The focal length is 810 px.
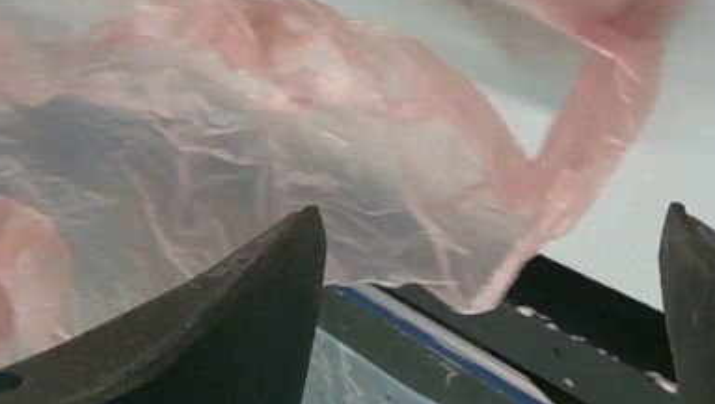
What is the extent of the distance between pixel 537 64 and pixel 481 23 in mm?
17

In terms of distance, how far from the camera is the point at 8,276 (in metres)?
0.19

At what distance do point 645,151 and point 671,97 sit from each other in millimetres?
20

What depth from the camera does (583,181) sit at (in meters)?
0.18

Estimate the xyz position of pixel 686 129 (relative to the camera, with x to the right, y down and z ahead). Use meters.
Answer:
(0.070, -0.015, 0.163)

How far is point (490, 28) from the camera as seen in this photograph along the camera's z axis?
7.49 inches

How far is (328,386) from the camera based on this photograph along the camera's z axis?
0.52 meters

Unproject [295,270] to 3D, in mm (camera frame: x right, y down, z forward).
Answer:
(-9, 11, 133)

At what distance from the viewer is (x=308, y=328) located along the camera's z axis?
5.61 inches

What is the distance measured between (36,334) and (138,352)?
10.6 centimetres

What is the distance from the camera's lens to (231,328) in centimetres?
10.3

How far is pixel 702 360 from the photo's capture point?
11.5 centimetres

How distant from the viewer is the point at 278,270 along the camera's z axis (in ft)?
0.40

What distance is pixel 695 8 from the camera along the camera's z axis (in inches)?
5.57

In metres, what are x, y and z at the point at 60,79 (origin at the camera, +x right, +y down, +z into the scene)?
(-0.060, -0.026, 0.175)

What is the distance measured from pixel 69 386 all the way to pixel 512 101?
0.14 m
